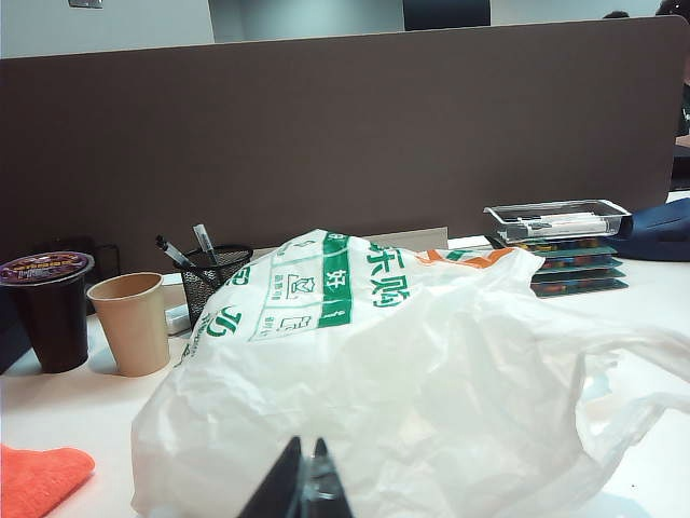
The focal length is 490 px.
Q: For the tan paper cup and the bag at (437,377), which is closer to the gripper's fingertips?
A: the bag
Q: As the frame is displayed, does the tan paper cup sit down or up from the orange cloth at (39,479)?
A: up
Q: Hey, can you tell whether the orange cloth at (39,479) is left or right of the gripper in this picture?
A: left
